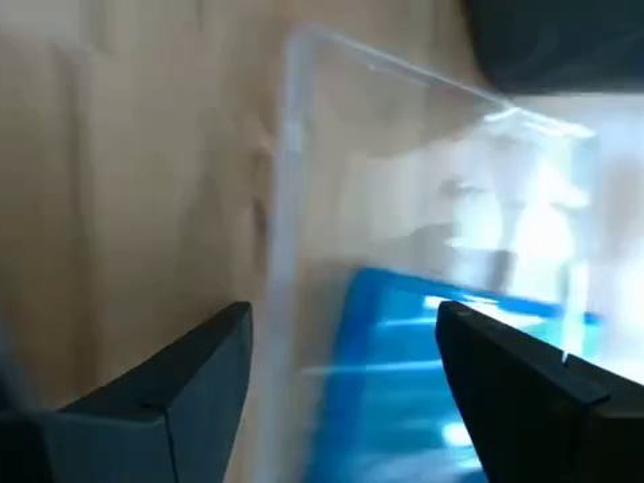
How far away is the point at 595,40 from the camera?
119 millimetres

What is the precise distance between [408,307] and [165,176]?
84 mm

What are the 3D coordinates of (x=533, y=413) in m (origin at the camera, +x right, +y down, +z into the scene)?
(0.033, 0.027, 0.069)

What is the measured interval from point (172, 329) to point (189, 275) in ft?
0.041

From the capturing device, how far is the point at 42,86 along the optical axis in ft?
0.255

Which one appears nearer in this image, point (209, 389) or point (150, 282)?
point (209, 389)

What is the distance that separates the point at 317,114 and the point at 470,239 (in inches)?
2.95

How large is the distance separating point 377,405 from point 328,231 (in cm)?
5.9

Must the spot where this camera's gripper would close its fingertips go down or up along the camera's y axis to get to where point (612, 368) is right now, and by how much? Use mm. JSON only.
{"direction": "down", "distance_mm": 49}

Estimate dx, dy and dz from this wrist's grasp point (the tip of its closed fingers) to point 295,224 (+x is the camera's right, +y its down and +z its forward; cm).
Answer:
(-1.4, -2.3, 0.3)

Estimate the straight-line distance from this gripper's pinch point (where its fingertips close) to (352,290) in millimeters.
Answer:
17

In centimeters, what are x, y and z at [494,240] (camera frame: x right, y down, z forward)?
(6.3, 0.0, 16.2)

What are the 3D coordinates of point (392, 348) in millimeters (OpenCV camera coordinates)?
(22, 33, 136)

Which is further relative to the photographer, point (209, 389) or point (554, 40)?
point (554, 40)

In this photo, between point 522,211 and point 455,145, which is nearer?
point 455,145

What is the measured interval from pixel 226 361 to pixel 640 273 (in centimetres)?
25.2

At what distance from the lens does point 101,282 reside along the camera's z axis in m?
0.087

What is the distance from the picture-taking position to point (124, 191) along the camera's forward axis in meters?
0.088

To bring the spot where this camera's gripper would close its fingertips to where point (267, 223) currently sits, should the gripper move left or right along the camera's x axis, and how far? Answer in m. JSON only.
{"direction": "left", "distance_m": 0.021}

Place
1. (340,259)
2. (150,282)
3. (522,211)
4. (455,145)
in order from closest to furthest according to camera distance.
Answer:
(150,282)
(340,259)
(455,145)
(522,211)

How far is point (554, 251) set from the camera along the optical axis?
188mm

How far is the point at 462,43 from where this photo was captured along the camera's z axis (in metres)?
0.140

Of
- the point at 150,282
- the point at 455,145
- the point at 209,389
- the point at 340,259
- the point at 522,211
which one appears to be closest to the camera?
the point at 209,389

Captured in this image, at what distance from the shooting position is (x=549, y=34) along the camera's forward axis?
12.6 cm

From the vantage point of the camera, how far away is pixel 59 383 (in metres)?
0.085

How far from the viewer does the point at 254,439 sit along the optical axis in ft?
0.371

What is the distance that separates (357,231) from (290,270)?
0.078 feet
